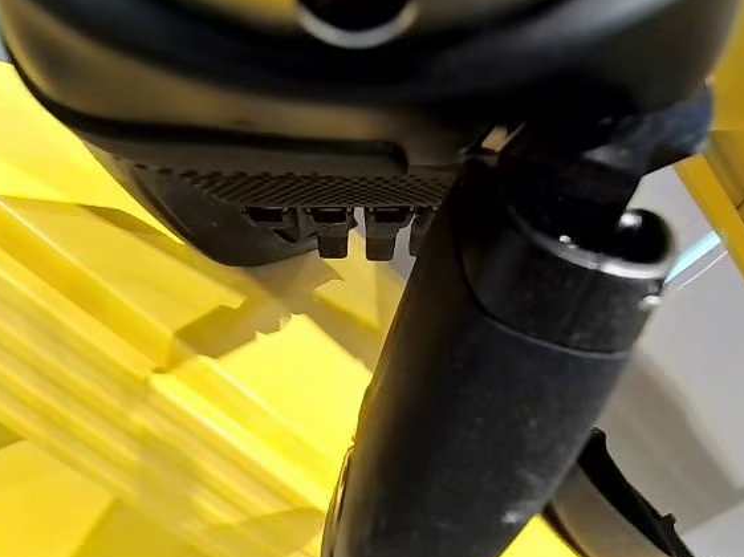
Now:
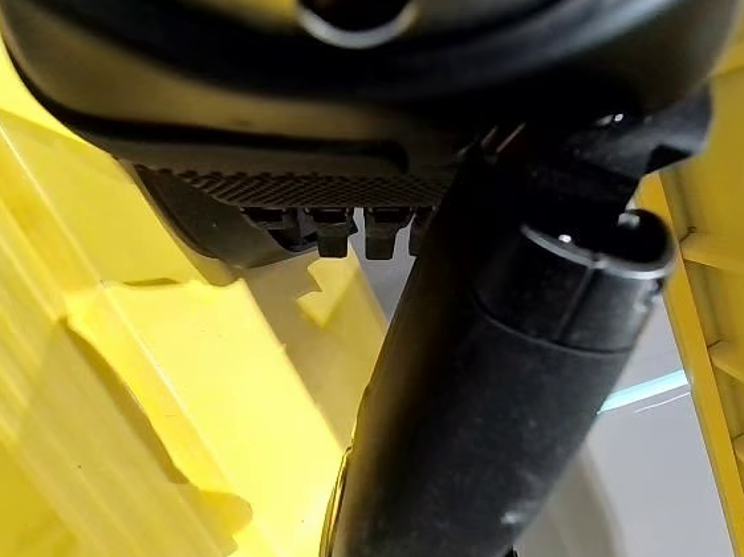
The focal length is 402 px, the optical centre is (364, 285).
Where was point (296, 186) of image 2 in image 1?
on the gripper
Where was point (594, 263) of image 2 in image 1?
on the gripper
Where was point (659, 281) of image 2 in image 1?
on the gripper
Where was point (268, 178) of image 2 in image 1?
on the gripper
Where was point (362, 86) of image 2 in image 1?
on the gripper
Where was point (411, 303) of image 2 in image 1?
on the gripper
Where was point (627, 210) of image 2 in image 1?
on the gripper
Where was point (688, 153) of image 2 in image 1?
on the gripper
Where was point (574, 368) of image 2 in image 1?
on the gripper
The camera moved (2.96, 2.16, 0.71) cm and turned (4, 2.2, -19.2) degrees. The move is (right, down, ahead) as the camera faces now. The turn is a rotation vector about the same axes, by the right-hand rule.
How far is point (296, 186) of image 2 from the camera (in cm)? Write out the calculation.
Match in image 1: it moves with the camera, so can't triangulate
Estimated depth ≈ 7.8 cm
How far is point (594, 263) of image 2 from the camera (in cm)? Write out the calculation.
Match in image 1: it moves with the camera, so can't triangulate
Estimated depth ≈ 5.2 cm
